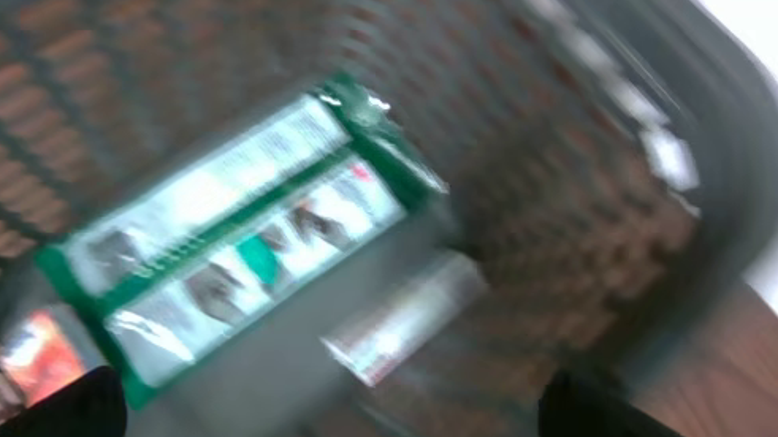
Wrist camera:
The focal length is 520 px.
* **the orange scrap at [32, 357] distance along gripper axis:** 20 cm
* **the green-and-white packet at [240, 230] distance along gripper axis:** 30 cm
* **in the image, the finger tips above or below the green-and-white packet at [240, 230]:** below
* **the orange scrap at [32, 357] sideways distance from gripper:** left by 20 cm
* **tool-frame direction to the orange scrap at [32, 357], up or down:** down
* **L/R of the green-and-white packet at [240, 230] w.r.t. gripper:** left
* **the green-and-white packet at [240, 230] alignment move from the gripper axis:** left by 7 cm, down by 12 cm
